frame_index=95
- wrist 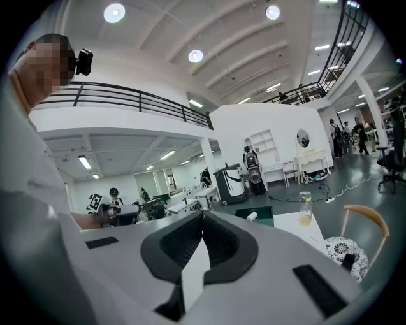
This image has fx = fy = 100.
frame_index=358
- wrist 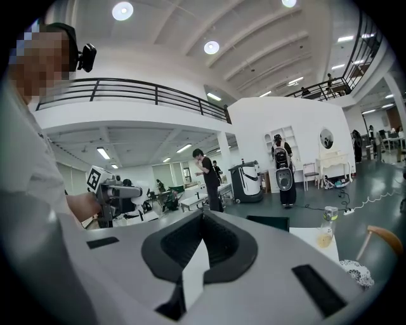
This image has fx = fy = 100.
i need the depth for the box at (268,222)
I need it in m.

about 0.42 m

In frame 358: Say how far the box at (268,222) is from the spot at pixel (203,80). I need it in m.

about 4.84 m

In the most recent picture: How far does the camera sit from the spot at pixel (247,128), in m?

about 3.24 m

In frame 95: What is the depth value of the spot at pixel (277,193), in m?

about 2.08 m

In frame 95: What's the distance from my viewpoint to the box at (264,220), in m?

about 0.40 m

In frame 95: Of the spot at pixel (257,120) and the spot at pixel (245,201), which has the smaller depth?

the spot at pixel (245,201)

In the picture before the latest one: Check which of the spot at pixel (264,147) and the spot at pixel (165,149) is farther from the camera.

the spot at pixel (165,149)

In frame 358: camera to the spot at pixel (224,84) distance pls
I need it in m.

about 4.33 m

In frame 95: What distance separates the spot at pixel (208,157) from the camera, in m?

about 3.30 m

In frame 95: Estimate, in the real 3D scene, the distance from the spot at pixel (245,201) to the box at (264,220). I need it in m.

about 2.32 m

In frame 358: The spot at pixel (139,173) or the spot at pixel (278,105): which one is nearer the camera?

the spot at pixel (278,105)

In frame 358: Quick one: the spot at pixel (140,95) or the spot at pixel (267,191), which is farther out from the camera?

the spot at pixel (267,191)

